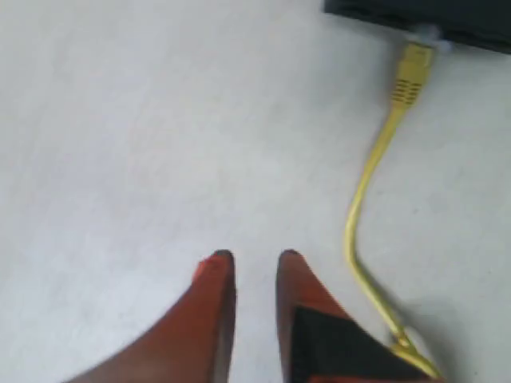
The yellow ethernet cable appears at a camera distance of 16.8 centimeters.
